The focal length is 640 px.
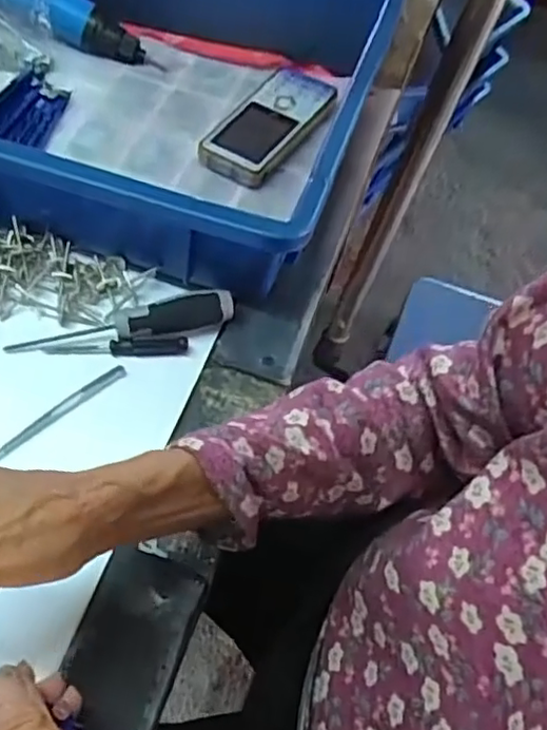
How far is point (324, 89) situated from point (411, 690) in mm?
464

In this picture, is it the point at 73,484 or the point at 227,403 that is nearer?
the point at 73,484

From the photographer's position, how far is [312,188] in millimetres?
413

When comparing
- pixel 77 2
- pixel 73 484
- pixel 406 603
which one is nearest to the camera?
pixel 73 484

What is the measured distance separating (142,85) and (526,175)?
1424 mm

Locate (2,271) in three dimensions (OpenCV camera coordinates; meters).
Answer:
(-0.187, -0.063, 0.421)

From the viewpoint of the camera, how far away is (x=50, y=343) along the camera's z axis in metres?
0.40

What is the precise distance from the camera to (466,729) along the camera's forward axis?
25.3cm

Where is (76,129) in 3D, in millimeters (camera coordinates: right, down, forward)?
(-166, -188, 533)

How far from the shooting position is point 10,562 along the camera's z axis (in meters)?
0.20

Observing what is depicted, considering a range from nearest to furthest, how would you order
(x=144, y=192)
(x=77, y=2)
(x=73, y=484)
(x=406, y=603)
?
(x=73, y=484)
(x=406, y=603)
(x=144, y=192)
(x=77, y=2)

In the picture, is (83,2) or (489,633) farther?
(83,2)

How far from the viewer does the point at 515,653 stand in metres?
0.24

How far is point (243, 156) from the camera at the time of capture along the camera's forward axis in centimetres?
50.9

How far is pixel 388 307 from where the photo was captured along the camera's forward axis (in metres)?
1.72

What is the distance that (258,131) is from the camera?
539 mm

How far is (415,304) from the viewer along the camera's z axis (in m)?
1.35

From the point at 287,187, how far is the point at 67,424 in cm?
26.4

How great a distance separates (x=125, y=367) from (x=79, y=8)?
0.36 m

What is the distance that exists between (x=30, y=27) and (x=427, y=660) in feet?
1.89

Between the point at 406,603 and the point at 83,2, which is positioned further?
the point at 83,2

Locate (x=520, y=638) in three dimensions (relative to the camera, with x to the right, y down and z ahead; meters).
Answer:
(0.088, 0.102, 0.243)

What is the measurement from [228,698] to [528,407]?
2.526ft
